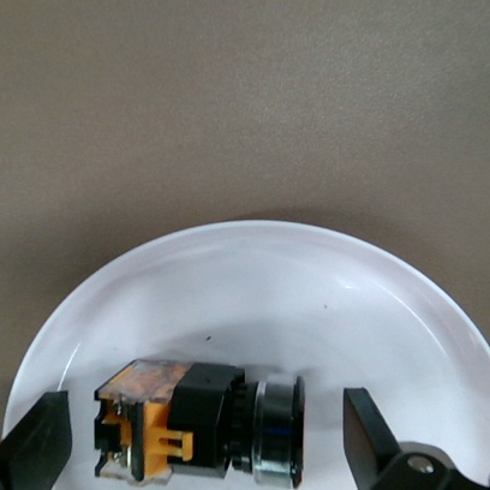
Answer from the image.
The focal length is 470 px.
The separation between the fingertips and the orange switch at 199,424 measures 2 centimeters.
